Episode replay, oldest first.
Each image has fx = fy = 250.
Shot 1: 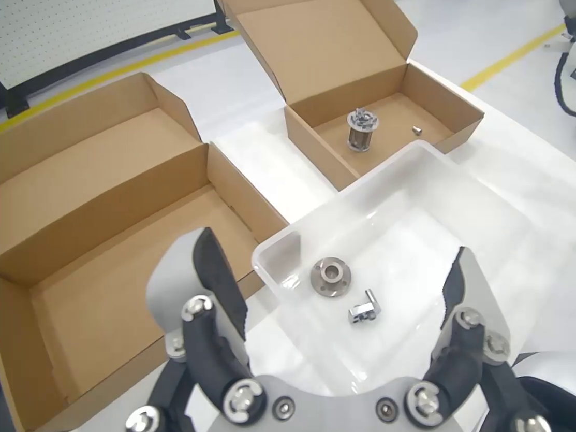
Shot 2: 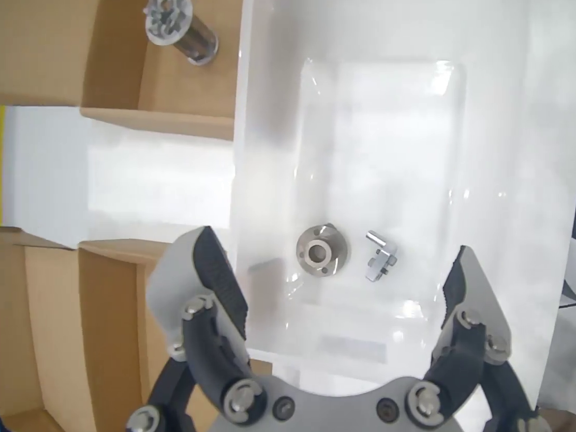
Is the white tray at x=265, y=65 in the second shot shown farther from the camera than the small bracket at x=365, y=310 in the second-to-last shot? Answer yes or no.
No.

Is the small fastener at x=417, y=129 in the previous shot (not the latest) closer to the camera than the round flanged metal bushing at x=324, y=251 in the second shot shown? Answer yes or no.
No.

